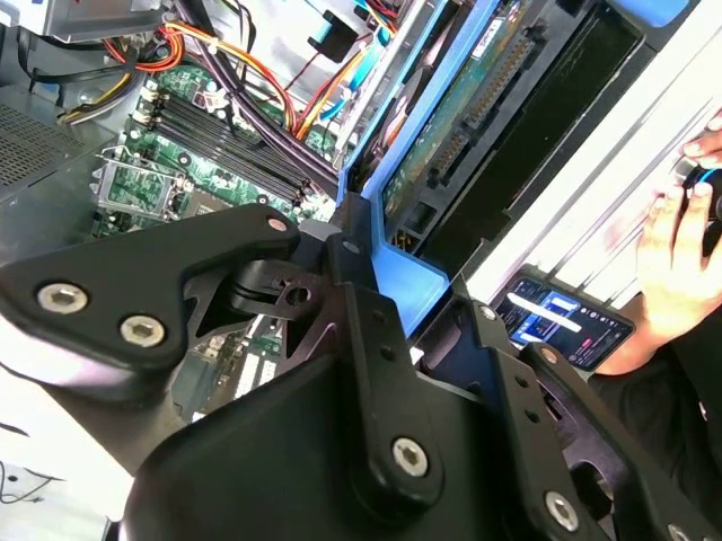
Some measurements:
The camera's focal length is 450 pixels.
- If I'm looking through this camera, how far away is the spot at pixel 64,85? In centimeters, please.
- Estimated at 36.2 cm.
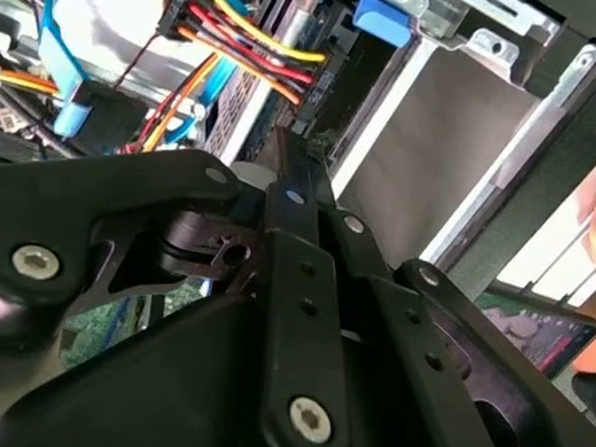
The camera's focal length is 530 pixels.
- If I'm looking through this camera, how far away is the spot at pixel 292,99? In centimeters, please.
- Estimated at 16.4 cm.
